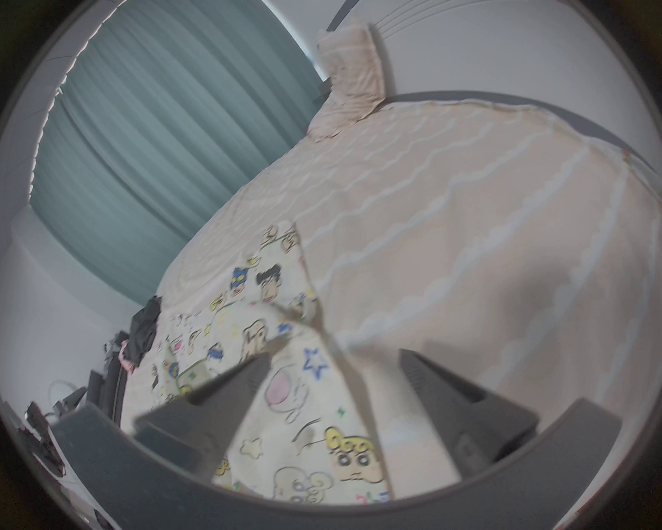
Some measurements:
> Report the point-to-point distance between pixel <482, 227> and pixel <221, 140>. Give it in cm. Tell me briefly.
approx 155.8 centimeters
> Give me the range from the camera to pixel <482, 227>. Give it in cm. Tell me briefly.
The camera is 12.5 centimeters from pixel <482, 227>.
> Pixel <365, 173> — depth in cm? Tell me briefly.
28.1 centimeters or so.
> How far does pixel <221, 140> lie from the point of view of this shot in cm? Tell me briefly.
It's roughly 101.2 centimeters from the lens.
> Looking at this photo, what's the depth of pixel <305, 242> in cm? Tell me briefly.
Around 24.4 centimeters.
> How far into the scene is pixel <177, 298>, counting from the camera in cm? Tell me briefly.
Depth: 48.9 centimeters.
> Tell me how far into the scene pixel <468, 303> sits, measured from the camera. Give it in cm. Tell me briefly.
It's about 10.3 centimeters away.
